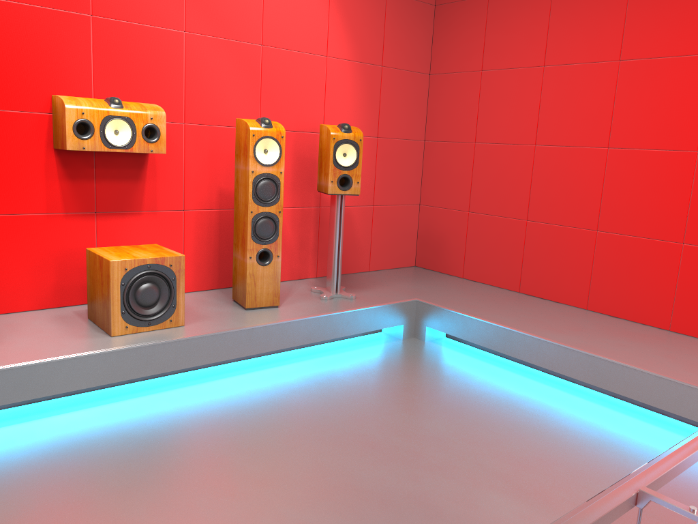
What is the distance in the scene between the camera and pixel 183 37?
133 inches

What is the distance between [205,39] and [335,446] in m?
2.39

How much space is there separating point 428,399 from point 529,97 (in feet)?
7.23

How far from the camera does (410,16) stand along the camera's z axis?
14.5 feet

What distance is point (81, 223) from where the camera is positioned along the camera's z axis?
320 cm

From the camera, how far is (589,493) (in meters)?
2.17

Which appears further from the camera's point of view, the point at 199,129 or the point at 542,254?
the point at 542,254

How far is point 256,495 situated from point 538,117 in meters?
3.01

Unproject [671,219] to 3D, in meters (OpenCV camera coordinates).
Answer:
(1.80, -0.24, 3.36)

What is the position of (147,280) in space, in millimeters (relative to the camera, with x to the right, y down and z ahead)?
(-953, 85, 2860)

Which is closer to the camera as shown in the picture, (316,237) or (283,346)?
(283,346)

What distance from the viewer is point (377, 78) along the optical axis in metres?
4.32

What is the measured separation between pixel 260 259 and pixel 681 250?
2344 mm

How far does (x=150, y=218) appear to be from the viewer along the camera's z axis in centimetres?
343

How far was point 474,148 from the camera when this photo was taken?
14.3 feet

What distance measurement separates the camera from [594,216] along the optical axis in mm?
3708

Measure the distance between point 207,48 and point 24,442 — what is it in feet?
7.48

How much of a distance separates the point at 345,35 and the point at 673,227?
7.77 ft

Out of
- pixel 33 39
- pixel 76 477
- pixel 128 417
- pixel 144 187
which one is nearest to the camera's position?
pixel 76 477

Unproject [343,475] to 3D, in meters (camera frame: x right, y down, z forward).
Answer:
(-0.02, 0.77, 2.19)

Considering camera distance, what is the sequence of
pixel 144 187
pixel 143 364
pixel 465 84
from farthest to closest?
pixel 465 84 > pixel 144 187 > pixel 143 364

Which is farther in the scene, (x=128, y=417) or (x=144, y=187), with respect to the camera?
(x=144, y=187)

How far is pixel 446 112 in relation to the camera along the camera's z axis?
4541 mm
